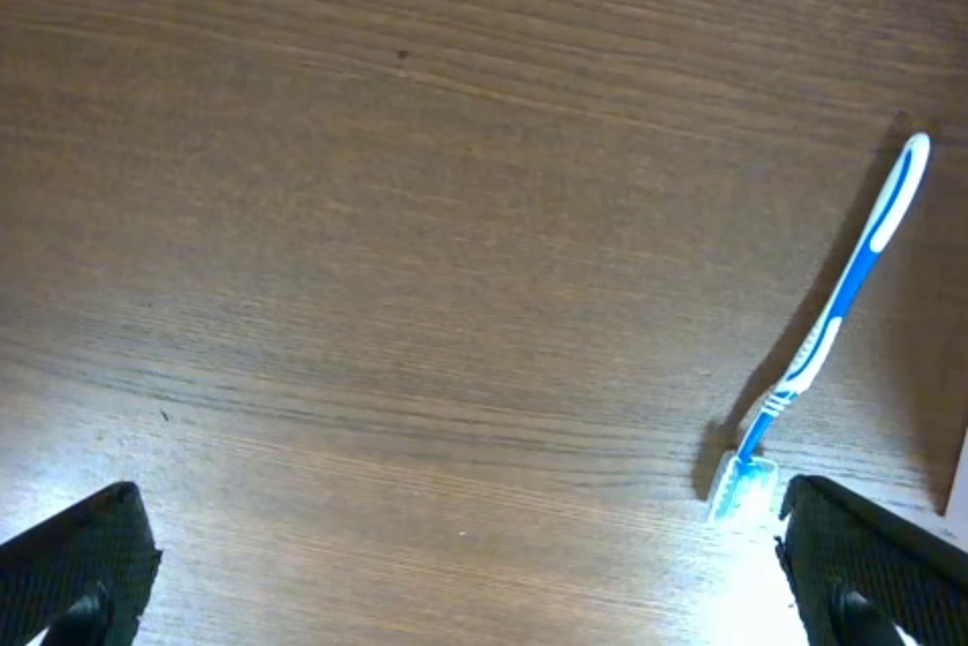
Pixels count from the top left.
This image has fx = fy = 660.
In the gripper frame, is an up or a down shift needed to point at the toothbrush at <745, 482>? You'd move down.
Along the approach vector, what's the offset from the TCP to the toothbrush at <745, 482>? That'd be 16 cm.
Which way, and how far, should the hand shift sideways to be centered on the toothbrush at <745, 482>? Estimate: 12 cm to the right.
